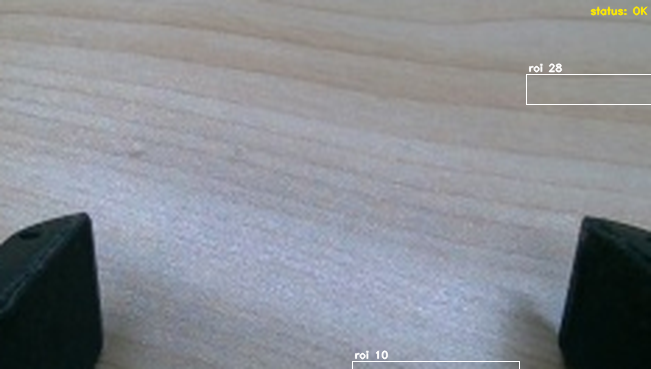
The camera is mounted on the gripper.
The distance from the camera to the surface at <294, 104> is 126mm.
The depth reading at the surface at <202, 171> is 116mm.
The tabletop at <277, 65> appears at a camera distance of 132mm.
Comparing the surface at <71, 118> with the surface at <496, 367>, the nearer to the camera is the surface at <496, 367>.
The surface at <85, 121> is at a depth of 121mm.
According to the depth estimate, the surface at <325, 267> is 107mm from the camera.
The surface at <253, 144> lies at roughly 120mm from the camera.
